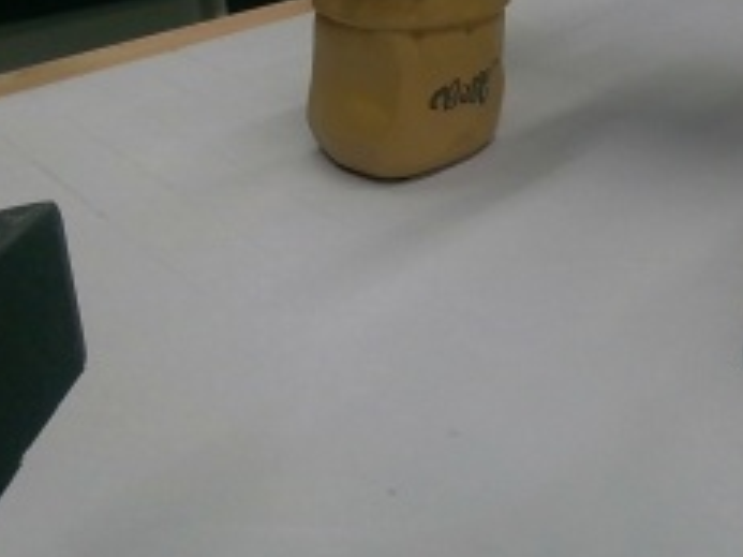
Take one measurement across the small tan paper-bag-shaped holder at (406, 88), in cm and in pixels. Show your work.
Actual size ~ 7.4 cm
Edges: (314, 58), (501, 64)
Apparent size = sqrt((501 - 314)**2 + (64 - 58)**2) = 187 px
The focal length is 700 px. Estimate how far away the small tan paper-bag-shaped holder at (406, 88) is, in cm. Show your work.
Depth = focal length * actual size / apparent size = 700 * 7.4 / 187 = 27.7 cm
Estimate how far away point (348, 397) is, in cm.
18.7
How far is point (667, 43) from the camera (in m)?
0.41
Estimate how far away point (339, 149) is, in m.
0.28
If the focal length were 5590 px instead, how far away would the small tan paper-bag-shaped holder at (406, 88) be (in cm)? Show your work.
Depth = focal length * actual size / apparent size = 5590 * 7.4 / 187 = 221.2 cm
